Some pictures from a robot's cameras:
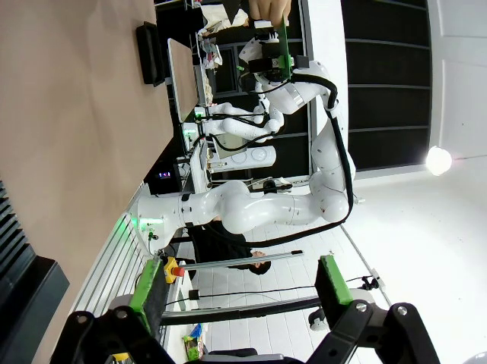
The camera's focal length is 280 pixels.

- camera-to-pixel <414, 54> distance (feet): 14.1
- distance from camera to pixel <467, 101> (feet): 12.2
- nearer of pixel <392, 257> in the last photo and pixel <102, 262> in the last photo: pixel <102, 262> in the last photo
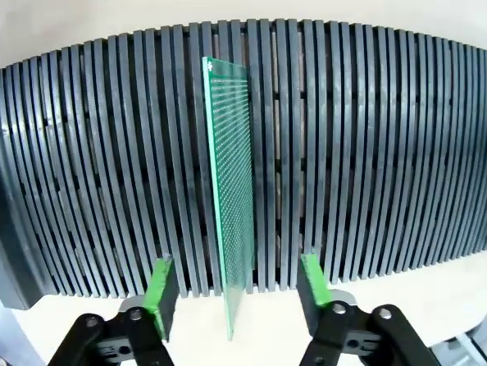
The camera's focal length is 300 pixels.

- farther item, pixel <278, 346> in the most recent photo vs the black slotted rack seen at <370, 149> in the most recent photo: pixel <278, 346> in the most recent photo
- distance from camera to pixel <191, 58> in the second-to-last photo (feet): 8.2
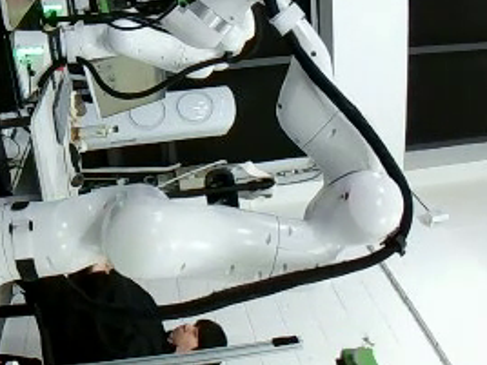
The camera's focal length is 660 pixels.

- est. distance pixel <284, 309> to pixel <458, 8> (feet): 9.4
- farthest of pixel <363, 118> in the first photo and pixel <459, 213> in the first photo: pixel <363, 118> in the first photo
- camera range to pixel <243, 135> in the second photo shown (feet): 0.5
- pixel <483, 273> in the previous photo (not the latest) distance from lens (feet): 0.9
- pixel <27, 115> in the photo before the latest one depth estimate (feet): 0.5
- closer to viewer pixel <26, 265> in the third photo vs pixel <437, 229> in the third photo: pixel <26, 265> in the third photo
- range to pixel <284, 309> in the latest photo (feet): 13.1
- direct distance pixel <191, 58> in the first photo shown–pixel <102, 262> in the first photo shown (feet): 7.8
